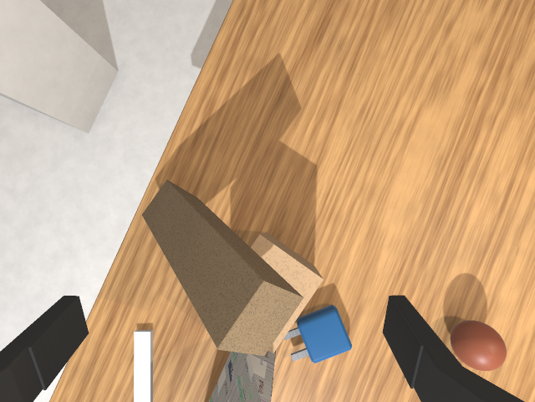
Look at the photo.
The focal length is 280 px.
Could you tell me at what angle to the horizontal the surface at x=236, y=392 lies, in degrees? approx. 72°
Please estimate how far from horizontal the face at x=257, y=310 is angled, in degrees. approx. 48°
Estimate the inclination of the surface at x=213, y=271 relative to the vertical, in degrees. approx. 48°
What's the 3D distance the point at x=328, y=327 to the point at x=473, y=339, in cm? approx. 12.8 cm
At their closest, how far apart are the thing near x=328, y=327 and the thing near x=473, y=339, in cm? approx. 9.4 cm
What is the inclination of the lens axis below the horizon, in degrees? approx. 83°
